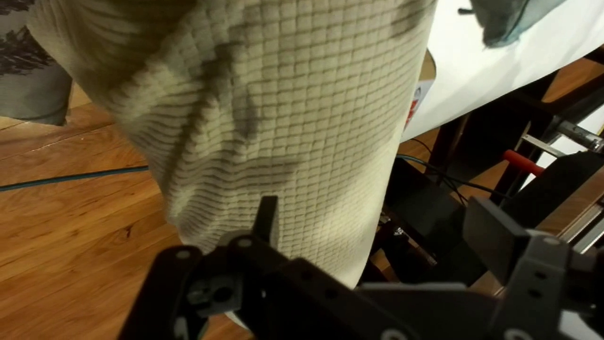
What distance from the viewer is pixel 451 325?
0.270 feet

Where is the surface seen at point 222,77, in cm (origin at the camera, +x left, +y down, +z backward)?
(3.5, -4.0, -14.8)

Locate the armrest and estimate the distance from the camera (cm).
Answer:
(321,108), 17.5 cm

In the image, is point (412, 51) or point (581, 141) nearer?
point (412, 51)

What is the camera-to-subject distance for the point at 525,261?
0.097m

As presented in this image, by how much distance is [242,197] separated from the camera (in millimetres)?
208

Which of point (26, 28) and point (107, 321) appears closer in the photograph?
point (26, 28)

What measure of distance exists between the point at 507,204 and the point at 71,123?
0.921 m

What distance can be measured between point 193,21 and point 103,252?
1.067 m

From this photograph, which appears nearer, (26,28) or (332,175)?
(332,175)

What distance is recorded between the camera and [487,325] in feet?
0.248

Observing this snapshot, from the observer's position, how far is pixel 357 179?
23.2cm

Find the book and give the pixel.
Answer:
[415,104]

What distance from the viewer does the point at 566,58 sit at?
0.777 metres

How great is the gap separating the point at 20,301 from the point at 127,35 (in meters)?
1.139

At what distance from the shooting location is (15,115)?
591mm

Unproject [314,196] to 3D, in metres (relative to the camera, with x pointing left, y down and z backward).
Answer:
(-0.006, 0.016, -0.220)

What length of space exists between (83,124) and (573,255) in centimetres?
91.5

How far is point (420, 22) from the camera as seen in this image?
0.179 metres
